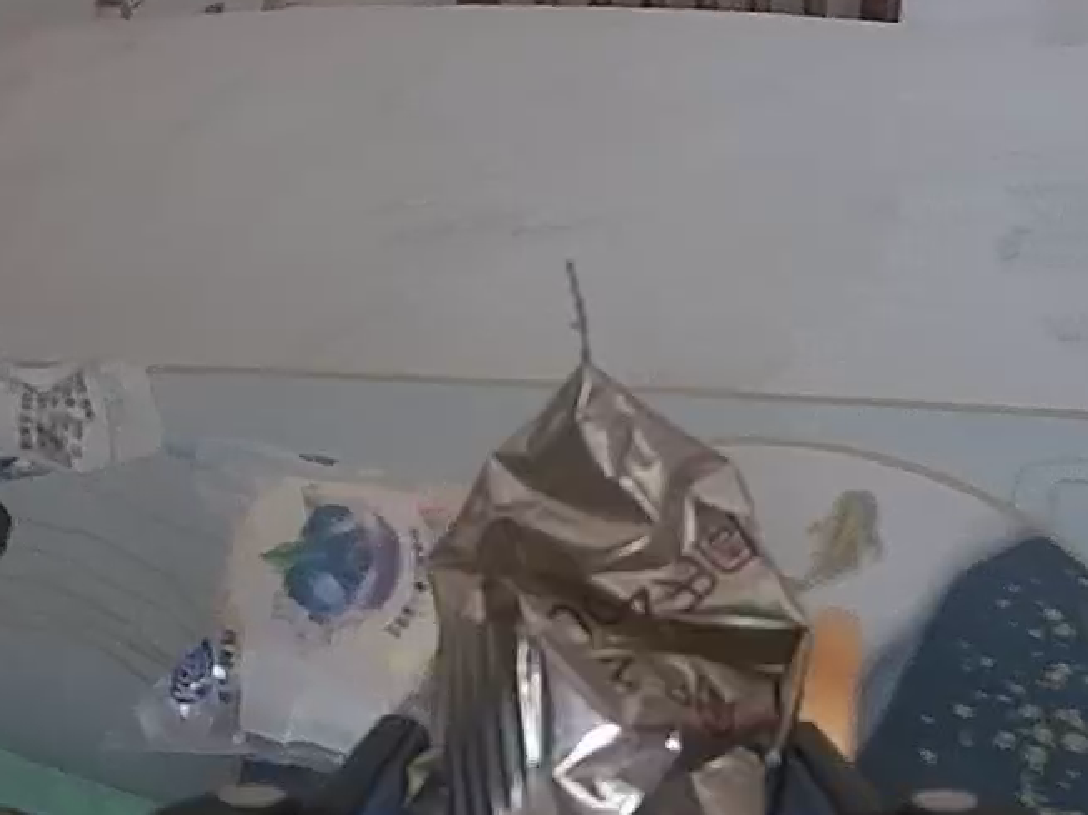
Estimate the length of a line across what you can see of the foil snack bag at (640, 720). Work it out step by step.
Real size ≈ 3.7 cm
Edge pixels: (432, 718), (785, 723)
Size in pixels = sqrt((785 - 432)^2 + (723 - 718)^2) = 353 px
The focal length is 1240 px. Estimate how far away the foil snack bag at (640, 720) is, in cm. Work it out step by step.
Distance = focal length * real size / size in pixels = 1240 * 3.7 / 353 = 13.0 cm
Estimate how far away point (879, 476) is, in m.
0.36
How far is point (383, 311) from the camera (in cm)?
43.3
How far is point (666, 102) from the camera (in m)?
0.54
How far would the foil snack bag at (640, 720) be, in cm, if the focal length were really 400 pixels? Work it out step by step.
Distance = focal length * real size / size in pixels = 400 * 3.7 / 353 = 4.2 cm
